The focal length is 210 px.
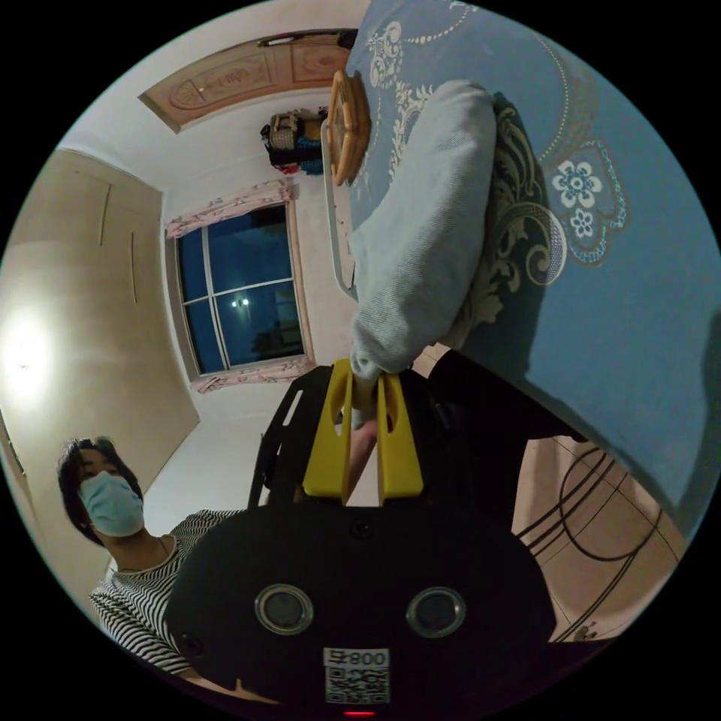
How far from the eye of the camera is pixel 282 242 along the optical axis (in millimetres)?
3192

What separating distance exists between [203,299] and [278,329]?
5.681 feet

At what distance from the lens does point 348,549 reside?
41mm

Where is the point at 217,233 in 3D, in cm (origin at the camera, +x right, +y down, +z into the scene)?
(-278.6, -255.5, 294.0)

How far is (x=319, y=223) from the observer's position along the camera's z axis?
298.5cm

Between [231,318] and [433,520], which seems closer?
[433,520]

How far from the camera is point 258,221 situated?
298.6 cm

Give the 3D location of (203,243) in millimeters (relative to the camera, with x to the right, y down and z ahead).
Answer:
(-3103, -2405, 2958)

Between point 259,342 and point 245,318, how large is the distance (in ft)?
1.735

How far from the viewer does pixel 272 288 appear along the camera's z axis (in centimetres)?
349.4

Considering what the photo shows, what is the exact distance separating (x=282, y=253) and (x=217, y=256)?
134.1 centimetres

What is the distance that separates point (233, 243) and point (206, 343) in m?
2.066

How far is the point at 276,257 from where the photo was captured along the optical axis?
3.291 meters

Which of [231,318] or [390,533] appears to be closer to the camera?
[390,533]

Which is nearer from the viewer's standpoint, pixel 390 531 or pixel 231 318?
pixel 390 531

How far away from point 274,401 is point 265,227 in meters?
3.219

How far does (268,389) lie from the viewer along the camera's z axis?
380.0 cm

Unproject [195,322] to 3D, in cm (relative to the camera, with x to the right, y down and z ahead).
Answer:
(-348.0, -94.8, 348.8)

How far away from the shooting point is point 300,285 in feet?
11.177

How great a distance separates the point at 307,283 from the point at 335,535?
12.497ft

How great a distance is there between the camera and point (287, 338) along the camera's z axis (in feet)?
12.711
